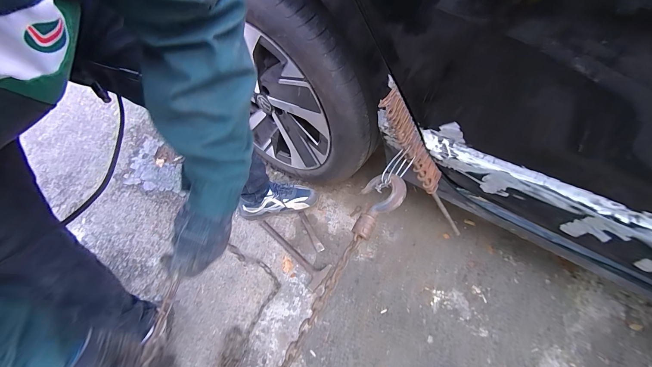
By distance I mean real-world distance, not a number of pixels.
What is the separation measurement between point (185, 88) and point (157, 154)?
1066 millimetres

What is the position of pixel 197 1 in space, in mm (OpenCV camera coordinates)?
(-107, -152, 230)

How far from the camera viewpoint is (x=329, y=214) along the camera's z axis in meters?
0.968

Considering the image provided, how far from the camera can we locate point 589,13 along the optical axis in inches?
21.55

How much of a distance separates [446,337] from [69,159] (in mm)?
1630

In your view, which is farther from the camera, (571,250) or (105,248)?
(105,248)

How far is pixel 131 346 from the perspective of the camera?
469mm

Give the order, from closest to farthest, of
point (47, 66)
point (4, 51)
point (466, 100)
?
point (4, 51) < point (47, 66) < point (466, 100)

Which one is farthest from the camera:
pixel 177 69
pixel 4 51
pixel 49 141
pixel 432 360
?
pixel 49 141

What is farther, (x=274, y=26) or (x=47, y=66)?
(x=274, y=26)

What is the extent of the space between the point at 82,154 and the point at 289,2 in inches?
50.18

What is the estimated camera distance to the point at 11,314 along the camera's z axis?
339 mm

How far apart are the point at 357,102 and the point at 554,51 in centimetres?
63.3

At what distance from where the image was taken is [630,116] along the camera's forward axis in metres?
0.725

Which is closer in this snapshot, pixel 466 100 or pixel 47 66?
pixel 47 66

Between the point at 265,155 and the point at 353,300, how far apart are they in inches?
22.85

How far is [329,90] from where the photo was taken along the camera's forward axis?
0.576 metres

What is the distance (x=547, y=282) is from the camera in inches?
30.97

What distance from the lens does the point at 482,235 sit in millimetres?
875

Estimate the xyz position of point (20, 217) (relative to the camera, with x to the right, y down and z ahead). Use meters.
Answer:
(-0.478, 0.053, 0.431)

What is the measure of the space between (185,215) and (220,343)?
574mm

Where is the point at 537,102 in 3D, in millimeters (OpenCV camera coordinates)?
(647, -247, 841)

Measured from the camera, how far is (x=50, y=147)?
1259 millimetres
